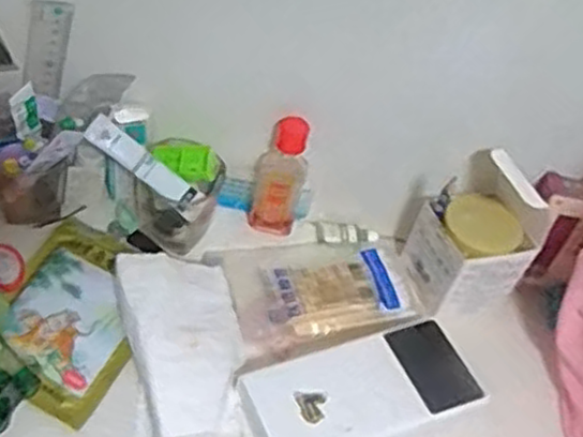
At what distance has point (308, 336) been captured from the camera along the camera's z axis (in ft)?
1.934

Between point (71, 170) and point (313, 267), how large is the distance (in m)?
0.207

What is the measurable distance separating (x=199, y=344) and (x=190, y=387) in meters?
0.034

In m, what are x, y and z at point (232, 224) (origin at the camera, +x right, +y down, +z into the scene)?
(-0.054, 0.004, 0.648)

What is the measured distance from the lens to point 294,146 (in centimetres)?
57.2

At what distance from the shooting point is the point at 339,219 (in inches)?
25.85

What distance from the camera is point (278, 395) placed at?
1.768 ft

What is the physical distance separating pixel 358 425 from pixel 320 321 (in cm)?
8.6

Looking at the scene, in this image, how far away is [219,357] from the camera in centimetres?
54.7

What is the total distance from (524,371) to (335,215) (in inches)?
6.77

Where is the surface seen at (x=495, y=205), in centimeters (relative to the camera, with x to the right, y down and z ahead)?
(14.4, -1.4, 62.4)

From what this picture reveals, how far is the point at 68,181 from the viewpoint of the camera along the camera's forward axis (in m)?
0.601

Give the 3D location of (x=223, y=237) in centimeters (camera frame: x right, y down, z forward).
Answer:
(-6.1, 1.4, 64.3)

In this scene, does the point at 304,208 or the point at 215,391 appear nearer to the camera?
the point at 215,391

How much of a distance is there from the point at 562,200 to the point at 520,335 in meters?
0.111

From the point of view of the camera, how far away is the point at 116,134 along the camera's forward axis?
0.556 metres

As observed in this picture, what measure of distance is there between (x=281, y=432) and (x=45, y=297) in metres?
0.196

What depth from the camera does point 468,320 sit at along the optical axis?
634 millimetres

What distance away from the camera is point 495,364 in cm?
61.5
